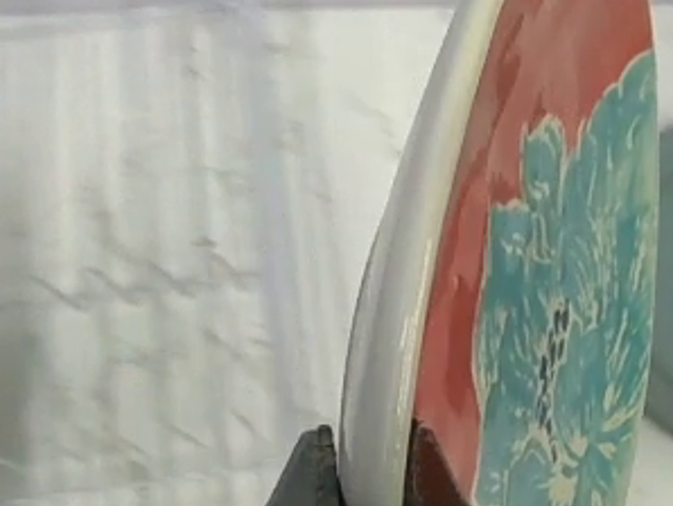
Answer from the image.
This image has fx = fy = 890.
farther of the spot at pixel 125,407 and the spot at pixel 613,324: spot at pixel 125,407
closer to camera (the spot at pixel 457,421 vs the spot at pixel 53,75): spot at pixel 457,421
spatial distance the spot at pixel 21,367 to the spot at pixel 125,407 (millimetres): 65
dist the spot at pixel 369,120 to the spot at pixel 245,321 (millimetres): 155
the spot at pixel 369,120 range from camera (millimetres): 575
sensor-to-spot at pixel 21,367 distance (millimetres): 509
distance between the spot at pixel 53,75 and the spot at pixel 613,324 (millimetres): 443
